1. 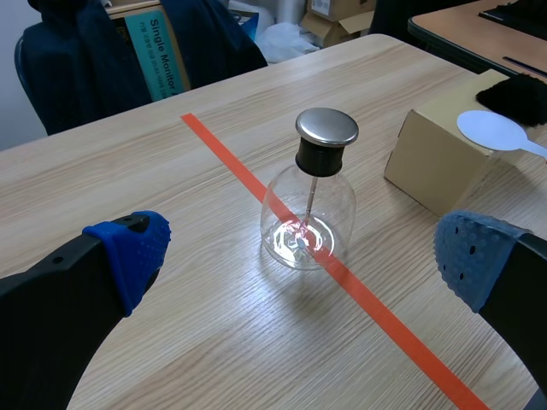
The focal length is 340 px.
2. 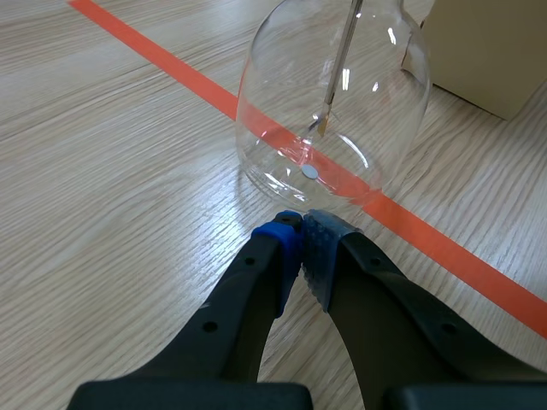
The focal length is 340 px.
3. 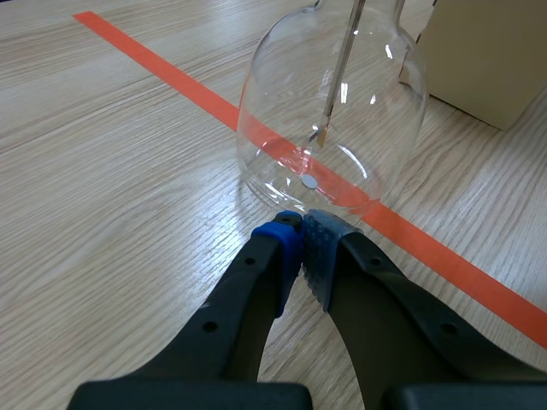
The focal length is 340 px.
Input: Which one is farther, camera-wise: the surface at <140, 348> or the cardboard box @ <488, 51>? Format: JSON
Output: {"value": "cardboard box @ <488, 51>"}
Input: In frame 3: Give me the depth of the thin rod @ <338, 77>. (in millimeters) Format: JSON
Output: {"value_mm": 138}
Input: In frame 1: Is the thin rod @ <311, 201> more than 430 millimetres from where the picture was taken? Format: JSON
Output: {"value": false}
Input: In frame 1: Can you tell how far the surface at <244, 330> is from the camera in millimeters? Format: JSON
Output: {"value_mm": 308}
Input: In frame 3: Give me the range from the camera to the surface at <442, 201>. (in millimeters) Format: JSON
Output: {"value_mm": 215}
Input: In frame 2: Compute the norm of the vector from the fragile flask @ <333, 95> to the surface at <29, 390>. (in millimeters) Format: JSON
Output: {"value_mm": 168}
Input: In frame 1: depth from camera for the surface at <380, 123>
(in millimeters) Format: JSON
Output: {"value_mm": 533}
